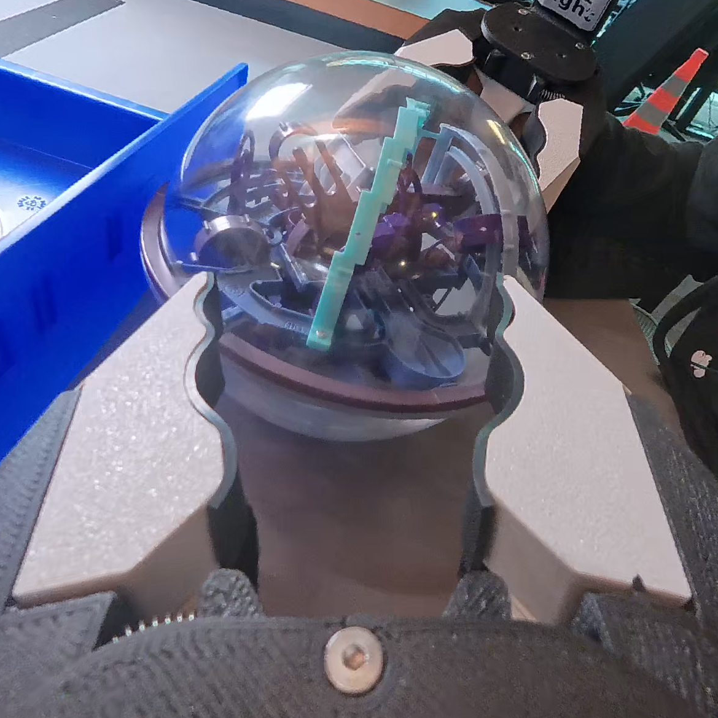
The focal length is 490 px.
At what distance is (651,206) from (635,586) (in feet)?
1.276

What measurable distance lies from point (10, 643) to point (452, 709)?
0.158ft

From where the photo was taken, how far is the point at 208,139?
158 millimetres

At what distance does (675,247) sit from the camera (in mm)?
389

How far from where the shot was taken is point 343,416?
0.152 meters

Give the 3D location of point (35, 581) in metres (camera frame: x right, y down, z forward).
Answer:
(-0.040, 0.027, 0.063)

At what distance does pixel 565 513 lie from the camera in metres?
0.071

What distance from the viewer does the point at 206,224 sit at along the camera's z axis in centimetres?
14.6

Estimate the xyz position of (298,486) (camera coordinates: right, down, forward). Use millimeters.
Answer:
(-27, 55, 224)

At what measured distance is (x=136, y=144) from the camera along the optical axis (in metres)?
0.188

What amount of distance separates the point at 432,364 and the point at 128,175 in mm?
142

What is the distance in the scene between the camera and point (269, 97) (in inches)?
6.05

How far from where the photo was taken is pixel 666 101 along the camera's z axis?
197.0 centimetres

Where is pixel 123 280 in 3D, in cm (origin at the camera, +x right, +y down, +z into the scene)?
(-11.3, -3.9, 23.5)

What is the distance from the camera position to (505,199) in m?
0.155

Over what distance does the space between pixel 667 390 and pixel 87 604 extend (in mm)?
366
